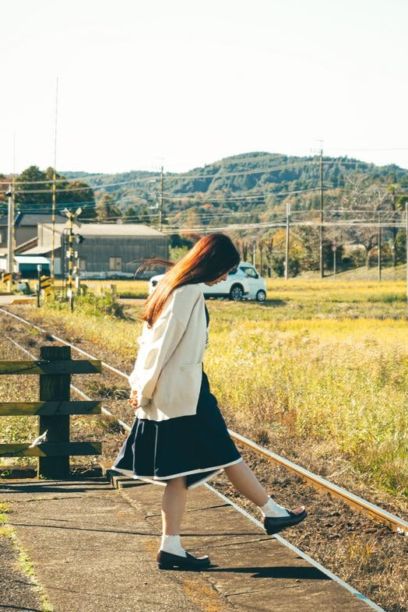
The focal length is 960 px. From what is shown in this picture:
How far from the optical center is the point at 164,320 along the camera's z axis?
524 cm

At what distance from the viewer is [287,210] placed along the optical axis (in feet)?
240

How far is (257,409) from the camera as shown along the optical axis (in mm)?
11614

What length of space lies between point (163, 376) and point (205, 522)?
1.80 m

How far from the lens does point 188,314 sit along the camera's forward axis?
5.24 metres

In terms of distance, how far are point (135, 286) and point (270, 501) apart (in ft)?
172

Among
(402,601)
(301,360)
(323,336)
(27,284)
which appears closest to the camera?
(402,601)

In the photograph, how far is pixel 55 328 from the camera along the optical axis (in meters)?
26.1

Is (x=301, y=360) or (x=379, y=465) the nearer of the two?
(x=379, y=465)

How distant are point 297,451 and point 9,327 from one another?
651 inches

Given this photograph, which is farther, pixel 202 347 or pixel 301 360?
pixel 301 360

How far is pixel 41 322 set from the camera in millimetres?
27945

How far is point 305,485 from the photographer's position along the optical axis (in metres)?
8.17

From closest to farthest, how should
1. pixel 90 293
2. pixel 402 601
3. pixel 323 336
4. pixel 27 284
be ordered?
pixel 402 601 → pixel 323 336 → pixel 90 293 → pixel 27 284

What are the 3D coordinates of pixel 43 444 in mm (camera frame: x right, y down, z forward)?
(-1285, 1110, 7739)

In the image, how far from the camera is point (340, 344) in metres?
18.4

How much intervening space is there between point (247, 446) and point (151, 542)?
3801 mm

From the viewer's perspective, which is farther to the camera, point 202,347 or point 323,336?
point 323,336

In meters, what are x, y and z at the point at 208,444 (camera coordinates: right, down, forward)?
(0.02, 0.77, 5.37)

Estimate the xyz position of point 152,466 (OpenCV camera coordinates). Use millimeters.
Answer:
(-292, 908, 5442)

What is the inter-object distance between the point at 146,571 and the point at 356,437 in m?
4.46

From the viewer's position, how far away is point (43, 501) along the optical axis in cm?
714

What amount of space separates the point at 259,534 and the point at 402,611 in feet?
4.55
